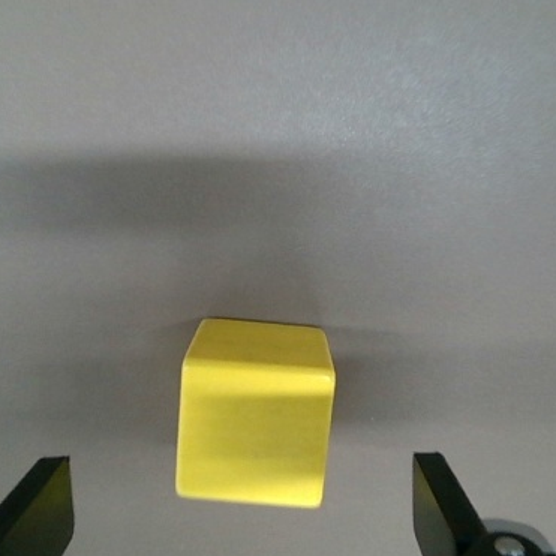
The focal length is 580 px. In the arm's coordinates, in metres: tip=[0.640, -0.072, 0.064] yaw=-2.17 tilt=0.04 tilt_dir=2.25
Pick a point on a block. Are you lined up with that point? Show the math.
Block: pixel (255, 415)
Spot straight below the gripper: (248, 420)
Error right in the image ≈ 0.002 m
Error up in the image ≈ 0.002 m
Image right, in the arm's axes = (cos(yaw), sin(yaw)) = (cos(-2.17), sin(-2.17)) = (-0.564, -0.826)
Image up, in the arm's axes = (-sin(yaw), cos(yaw)) = (0.826, -0.564)
Move = error right × image right + error up × image up = 0.002 × (-0.564, -0.826) + 0.002 × (0.826, -0.564) = (0.001, -0.003) m
Target = tip + move = (0.640, -0.072) + (0.001, -0.003) = (0.641, -0.075) m
Length of the move = √(0.001² + (-0.003)²) = 0.003 m
Lined up (within 0.02 m)? 0.003 < 0.02, so yes
